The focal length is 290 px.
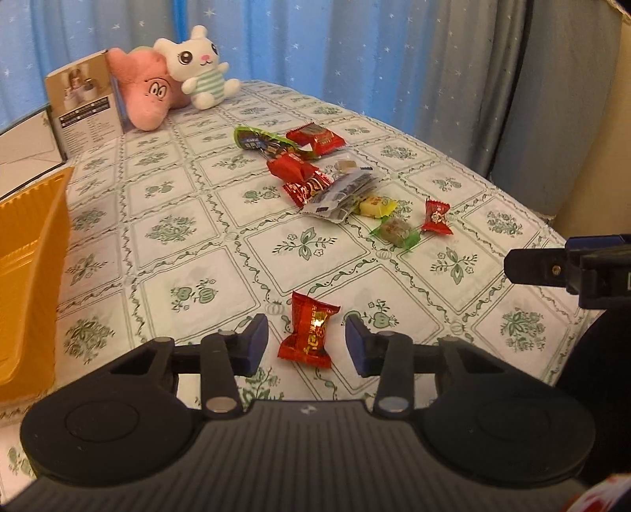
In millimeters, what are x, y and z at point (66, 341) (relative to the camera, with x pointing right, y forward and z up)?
(-201, 174, -77)

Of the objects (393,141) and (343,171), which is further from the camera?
(393,141)

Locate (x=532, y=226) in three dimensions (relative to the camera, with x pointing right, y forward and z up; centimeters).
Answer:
(26.5, 27.3, 2.6)

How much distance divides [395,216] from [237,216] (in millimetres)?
155

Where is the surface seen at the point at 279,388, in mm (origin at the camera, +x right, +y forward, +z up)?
(-17, 166, -86)

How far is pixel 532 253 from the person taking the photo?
120mm

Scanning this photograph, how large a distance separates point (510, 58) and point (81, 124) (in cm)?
137.4

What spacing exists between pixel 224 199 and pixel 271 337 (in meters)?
0.17

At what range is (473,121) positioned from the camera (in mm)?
958

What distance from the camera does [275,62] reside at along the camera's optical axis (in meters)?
0.75

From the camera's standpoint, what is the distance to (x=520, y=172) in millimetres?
933

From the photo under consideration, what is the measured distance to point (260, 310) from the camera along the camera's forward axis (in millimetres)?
206

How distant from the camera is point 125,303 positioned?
20.6 centimetres

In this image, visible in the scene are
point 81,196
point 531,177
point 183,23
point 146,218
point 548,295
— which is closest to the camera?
point 548,295

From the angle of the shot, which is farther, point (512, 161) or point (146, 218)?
point (512, 161)

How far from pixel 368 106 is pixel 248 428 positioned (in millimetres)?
1012

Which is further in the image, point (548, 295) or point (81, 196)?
point (81, 196)

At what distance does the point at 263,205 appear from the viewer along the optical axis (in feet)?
0.96

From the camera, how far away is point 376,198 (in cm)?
27.9

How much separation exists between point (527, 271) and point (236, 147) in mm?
379

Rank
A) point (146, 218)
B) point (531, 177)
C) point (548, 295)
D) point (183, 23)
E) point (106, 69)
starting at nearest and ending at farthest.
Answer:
point (548, 295) → point (146, 218) → point (106, 69) → point (183, 23) → point (531, 177)

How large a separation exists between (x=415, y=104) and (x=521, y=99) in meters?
0.46

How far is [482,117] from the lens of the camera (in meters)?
0.97
